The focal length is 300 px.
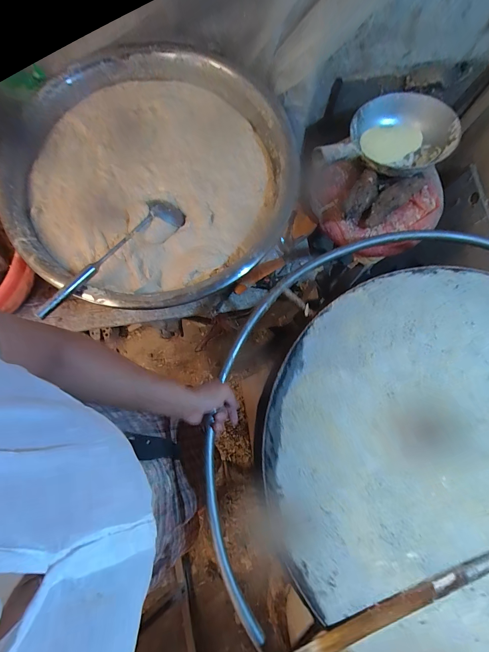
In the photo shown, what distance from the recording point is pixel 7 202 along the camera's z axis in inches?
23.73

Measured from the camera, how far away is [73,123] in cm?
70.0

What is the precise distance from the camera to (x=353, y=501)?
44.6cm

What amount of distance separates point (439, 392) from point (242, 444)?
0.920 metres

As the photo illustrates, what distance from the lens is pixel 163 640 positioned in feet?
3.423

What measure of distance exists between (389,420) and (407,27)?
867mm

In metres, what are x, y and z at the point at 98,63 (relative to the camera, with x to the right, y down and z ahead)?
(-0.321, -0.572, 0.678)

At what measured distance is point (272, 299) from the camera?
565 millimetres

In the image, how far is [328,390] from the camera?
19.28 inches

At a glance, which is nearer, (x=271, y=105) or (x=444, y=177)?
(x=271, y=105)

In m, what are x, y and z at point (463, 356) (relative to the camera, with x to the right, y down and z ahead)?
(0.365, 0.054, 0.515)

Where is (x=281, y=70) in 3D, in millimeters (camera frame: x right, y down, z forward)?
(79, -558, 693)

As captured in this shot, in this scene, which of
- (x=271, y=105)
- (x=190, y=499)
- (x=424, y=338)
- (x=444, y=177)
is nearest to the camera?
(x=424, y=338)

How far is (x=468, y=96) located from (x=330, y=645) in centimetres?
127.8

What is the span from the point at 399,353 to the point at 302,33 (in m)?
0.709

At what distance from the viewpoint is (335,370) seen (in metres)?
0.499

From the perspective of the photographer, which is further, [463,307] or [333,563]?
[463,307]

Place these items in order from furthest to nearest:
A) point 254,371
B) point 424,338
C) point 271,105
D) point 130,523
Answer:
point 254,371 > point 271,105 > point 424,338 > point 130,523

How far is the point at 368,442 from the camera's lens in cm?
46.8

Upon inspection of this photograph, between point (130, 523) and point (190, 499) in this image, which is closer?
point (130, 523)

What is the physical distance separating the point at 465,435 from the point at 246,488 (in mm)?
733

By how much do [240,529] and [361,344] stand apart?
0.833 metres

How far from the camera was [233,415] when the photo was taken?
1.746 feet
